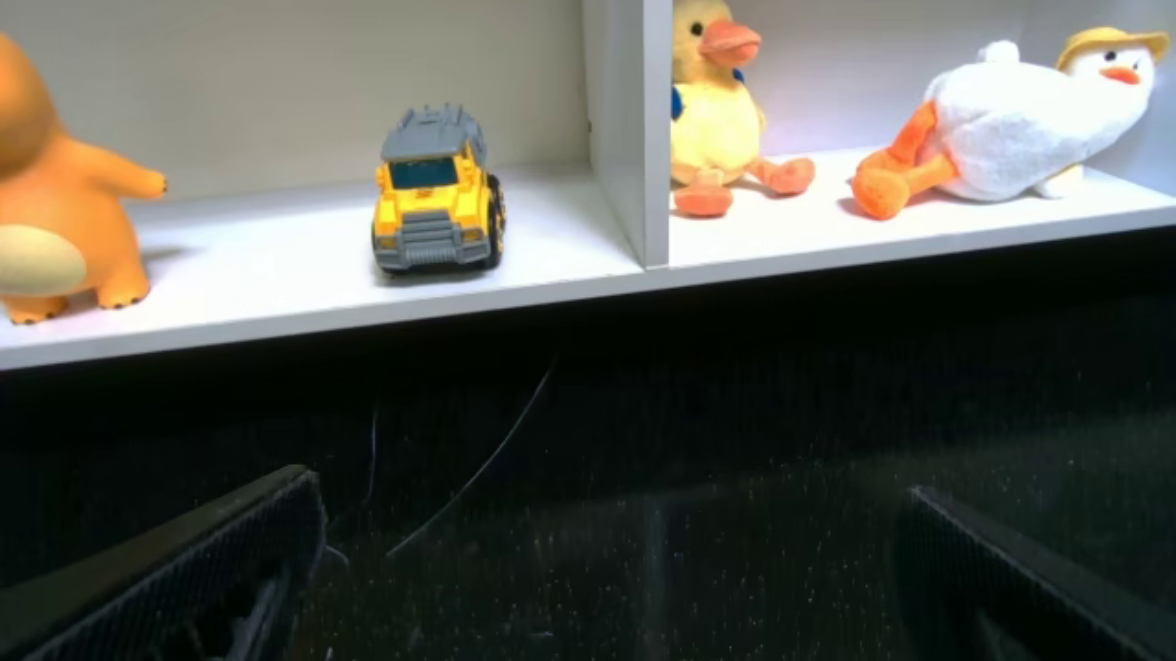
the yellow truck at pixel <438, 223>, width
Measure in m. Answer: 0.064 m.
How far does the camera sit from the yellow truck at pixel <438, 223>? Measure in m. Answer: 0.290 m.
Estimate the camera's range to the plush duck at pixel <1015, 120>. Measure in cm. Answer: 30.9 cm.
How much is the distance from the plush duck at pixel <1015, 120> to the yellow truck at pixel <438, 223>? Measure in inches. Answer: 12.0 in.
